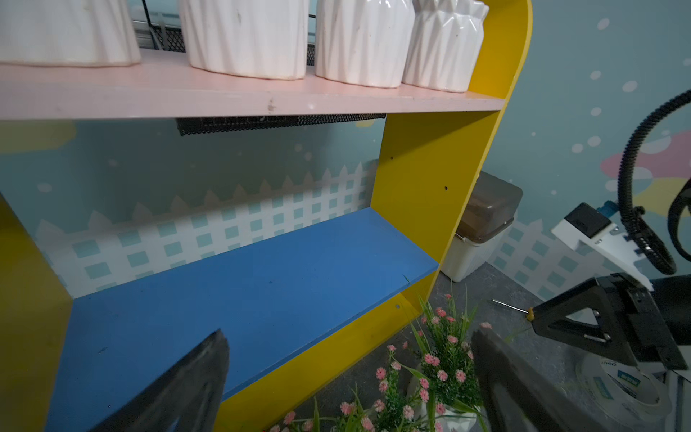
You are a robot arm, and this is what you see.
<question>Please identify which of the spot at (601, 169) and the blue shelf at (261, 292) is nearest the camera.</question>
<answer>blue shelf at (261, 292)</answer>
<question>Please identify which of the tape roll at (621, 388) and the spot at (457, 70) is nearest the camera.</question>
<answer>spot at (457, 70)</answer>
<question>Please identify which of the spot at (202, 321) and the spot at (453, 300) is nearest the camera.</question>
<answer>spot at (202, 321)</answer>
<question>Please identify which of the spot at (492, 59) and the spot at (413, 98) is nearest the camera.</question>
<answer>spot at (413, 98)</answer>
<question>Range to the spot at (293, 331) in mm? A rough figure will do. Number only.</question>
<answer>299</answer>
